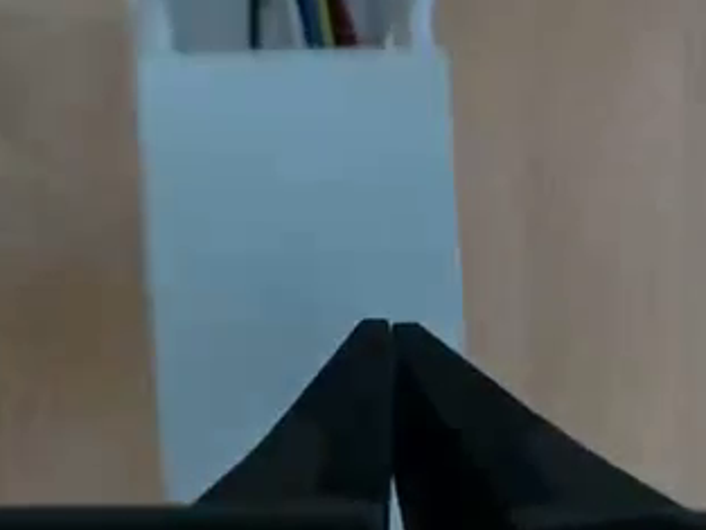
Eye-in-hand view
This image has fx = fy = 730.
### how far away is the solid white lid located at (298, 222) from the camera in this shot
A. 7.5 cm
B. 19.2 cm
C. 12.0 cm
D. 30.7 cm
C

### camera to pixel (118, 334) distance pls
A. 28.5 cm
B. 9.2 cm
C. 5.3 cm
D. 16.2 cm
D

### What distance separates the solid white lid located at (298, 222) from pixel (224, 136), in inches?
0.7 in

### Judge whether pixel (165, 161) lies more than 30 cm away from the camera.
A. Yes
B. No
B

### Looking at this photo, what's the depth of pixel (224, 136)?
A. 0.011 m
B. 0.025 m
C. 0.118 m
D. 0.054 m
C

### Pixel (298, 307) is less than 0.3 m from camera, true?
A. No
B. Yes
B

